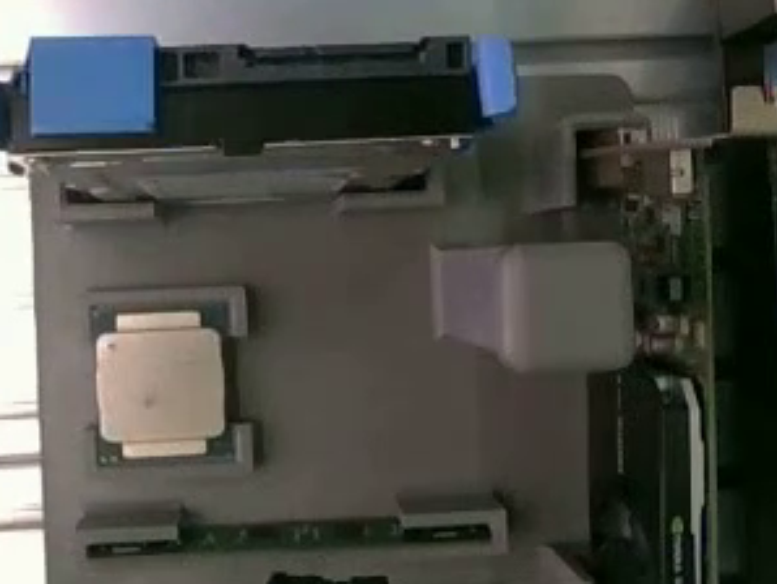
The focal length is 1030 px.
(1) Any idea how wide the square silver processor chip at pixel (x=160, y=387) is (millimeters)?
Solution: Approximately 44 mm
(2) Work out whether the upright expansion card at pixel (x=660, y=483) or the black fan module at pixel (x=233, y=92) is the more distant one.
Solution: The upright expansion card
